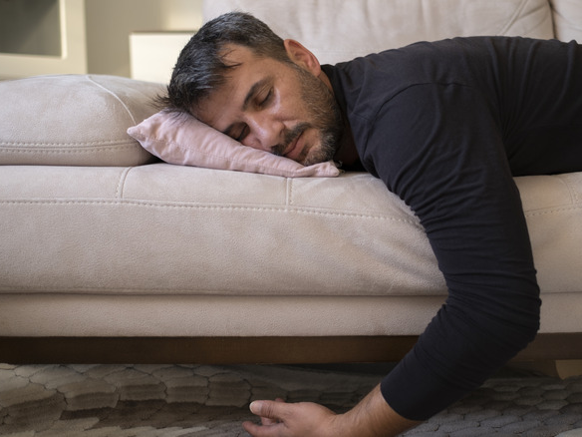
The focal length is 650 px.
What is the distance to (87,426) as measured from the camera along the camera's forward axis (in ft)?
3.62

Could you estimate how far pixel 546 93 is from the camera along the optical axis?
3.61ft

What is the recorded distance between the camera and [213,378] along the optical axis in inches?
52.9

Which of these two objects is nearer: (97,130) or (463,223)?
(463,223)

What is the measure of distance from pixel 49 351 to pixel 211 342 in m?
0.27

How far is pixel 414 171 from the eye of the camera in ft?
3.03

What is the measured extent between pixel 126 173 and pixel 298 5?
3.06 ft

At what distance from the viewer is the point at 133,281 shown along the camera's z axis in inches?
40.6

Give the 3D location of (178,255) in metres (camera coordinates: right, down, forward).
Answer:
(-0.17, 0.06, 1.01)

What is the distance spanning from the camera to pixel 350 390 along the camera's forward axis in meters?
1.30

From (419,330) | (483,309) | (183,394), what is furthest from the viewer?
(183,394)

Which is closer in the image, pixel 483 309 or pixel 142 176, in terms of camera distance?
pixel 483 309

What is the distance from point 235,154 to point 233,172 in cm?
4

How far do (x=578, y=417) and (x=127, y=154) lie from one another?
900 mm

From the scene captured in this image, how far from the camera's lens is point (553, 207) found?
3.30 ft

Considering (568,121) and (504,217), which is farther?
(568,121)

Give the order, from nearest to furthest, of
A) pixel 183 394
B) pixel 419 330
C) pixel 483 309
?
pixel 483 309 → pixel 419 330 → pixel 183 394

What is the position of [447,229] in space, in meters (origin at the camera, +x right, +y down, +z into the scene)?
(0.22, 0.02, 0.90)

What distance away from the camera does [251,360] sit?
1.08 meters

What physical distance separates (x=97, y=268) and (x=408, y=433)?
569 mm

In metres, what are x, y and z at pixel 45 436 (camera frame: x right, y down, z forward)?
(-0.40, 0.35, 1.07)

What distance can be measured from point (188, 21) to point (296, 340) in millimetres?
2478

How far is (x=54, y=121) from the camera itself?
3.63ft
